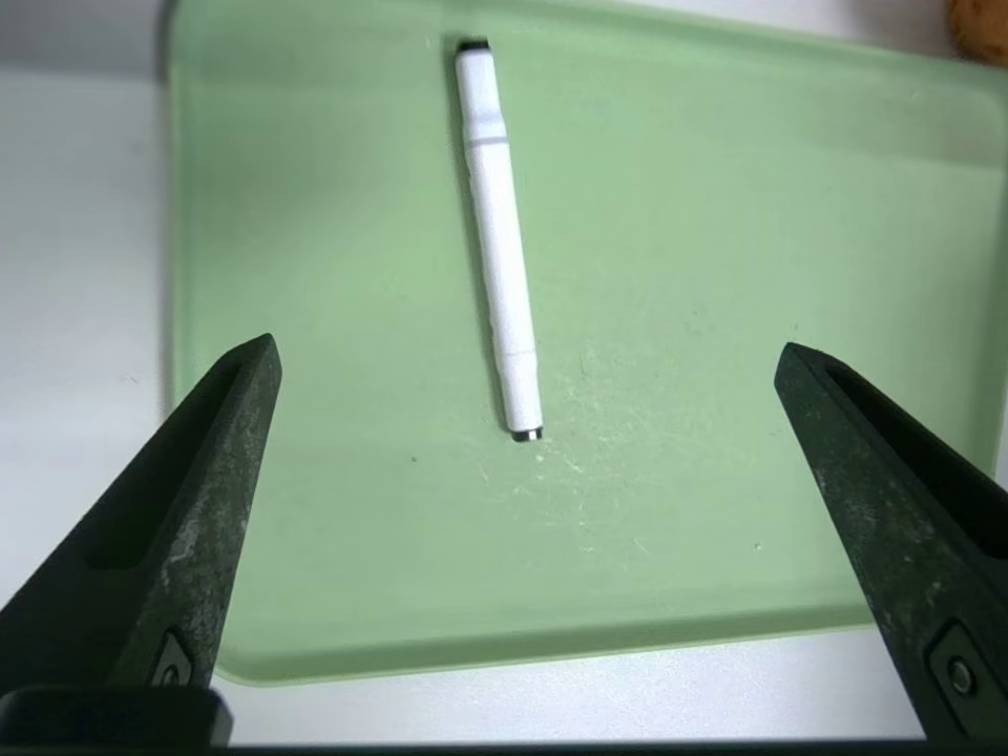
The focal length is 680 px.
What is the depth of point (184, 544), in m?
0.080
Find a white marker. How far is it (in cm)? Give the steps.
Position in the image: (476, 71)
Opposite edges: (472, 40), (527, 440)
Span in pixels = sqrt((527 - 472)^2 + (440 - 40)^2) = 404 px
Real span ≈ 15.4 cm
Depth = focal length * real span / span in pixels = 680 * 15.4 / 404 = 25.9 cm
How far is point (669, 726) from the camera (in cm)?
32.6
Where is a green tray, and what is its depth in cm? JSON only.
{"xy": [775, 180], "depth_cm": 30.1}
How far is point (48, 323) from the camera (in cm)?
24.0
